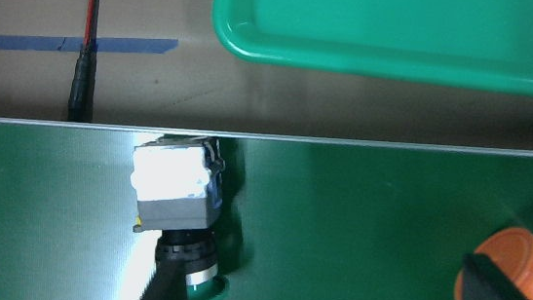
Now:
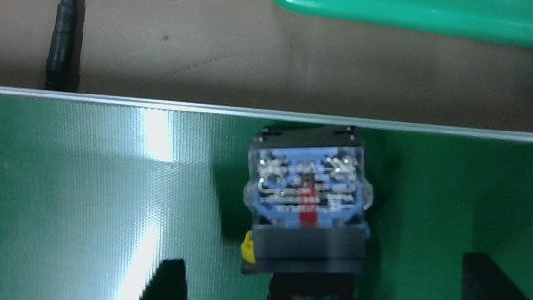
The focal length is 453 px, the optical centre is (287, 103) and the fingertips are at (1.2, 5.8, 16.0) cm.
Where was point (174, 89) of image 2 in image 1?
[164, 118]
